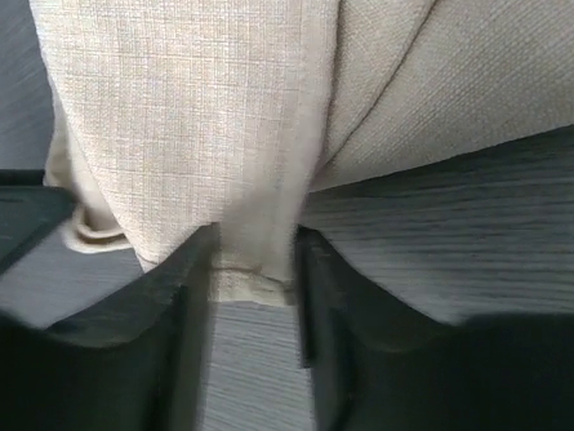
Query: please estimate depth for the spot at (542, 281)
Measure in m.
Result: 0.126m
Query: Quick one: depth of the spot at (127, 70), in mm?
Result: 140mm
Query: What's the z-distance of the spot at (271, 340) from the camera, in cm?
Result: 20.0cm
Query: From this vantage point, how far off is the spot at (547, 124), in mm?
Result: 104mm
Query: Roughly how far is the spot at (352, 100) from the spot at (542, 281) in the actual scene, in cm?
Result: 6.4cm
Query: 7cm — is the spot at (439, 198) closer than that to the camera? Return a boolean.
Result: False
